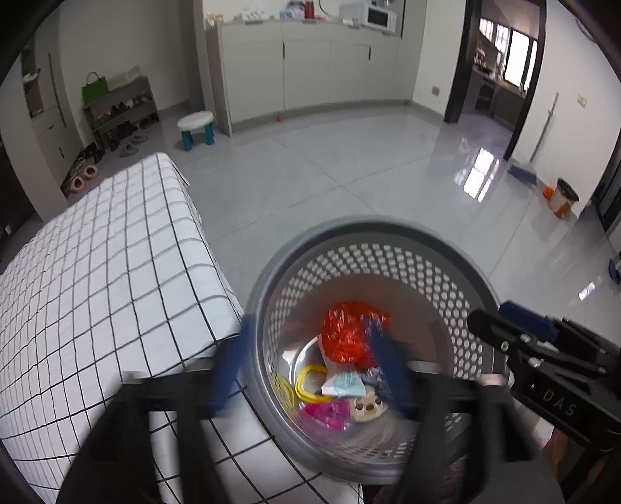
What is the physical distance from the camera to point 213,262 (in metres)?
0.267

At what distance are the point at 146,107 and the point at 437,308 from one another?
3027mm

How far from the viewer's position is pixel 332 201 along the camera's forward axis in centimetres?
99.4

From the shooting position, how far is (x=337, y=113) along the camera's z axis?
1705mm

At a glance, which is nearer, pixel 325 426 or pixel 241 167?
pixel 325 426

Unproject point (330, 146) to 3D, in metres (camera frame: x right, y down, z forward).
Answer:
(0.115, -0.679, 1.309)

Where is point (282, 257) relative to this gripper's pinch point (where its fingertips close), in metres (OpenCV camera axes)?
(-0.025, -0.037, 0.085)

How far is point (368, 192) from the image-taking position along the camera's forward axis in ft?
3.407

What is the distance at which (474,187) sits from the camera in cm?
116.2

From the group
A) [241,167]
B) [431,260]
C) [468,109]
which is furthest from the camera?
[468,109]

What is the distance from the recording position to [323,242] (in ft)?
0.815

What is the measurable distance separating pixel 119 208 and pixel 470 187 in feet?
5.205

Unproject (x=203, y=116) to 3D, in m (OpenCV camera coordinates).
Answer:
(-0.695, -0.923, 1.221)

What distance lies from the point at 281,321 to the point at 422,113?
2.680m

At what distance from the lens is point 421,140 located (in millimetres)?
1492

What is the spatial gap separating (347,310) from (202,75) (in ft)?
6.626

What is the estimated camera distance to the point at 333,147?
131.0 centimetres

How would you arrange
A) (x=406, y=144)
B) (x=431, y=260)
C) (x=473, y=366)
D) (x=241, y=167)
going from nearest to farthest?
1. (x=473, y=366)
2. (x=431, y=260)
3. (x=241, y=167)
4. (x=406, y=144)

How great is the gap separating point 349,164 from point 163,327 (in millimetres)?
1199

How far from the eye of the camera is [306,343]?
38.1 centimetres

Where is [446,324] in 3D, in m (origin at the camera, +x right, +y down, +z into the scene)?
(0.181, 0.086, 0.272)

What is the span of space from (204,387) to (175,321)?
0.165 meters

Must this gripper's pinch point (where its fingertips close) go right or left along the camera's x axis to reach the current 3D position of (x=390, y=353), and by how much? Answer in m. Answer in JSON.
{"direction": "right", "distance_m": 0.035}

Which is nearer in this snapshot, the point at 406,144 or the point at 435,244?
the point at 435,244

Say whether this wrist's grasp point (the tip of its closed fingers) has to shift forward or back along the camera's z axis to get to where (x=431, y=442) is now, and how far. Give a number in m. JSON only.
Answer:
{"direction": "back", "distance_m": 0.088}

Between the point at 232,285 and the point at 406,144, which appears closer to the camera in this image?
the point at 232,285

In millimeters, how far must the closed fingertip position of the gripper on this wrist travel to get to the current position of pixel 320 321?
231
